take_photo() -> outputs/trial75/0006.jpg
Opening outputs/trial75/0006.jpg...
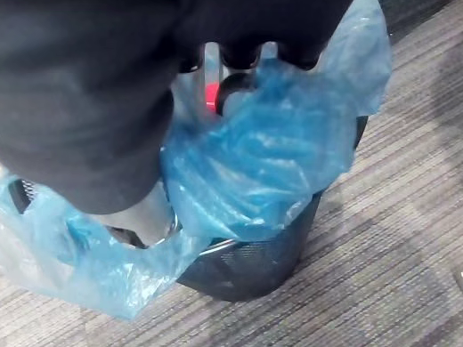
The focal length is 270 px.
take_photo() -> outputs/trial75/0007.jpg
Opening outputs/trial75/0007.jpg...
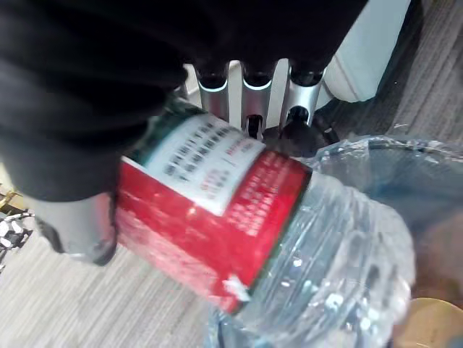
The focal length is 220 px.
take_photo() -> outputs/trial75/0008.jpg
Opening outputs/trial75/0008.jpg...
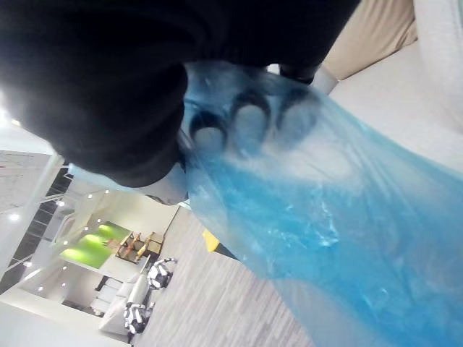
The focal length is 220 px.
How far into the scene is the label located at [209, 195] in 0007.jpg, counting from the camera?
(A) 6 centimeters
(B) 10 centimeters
A
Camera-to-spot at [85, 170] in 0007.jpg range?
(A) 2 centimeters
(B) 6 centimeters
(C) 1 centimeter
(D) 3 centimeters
B
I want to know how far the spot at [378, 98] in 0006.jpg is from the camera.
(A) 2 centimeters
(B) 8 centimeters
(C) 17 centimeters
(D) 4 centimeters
C
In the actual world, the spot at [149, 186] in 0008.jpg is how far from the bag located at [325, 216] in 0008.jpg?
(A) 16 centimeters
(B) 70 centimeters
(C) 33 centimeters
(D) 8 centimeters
D
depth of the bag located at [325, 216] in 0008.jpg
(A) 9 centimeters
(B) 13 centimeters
A
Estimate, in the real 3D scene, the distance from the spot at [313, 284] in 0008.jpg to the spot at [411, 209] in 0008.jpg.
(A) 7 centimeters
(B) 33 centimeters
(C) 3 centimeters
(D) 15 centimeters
A
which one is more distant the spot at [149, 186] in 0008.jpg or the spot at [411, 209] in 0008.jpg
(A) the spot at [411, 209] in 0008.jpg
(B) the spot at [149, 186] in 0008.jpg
A
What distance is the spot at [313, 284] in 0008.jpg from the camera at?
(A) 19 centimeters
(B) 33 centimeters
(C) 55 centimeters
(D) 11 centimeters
D
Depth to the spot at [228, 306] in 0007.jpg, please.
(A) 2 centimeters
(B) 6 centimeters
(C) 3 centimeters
B
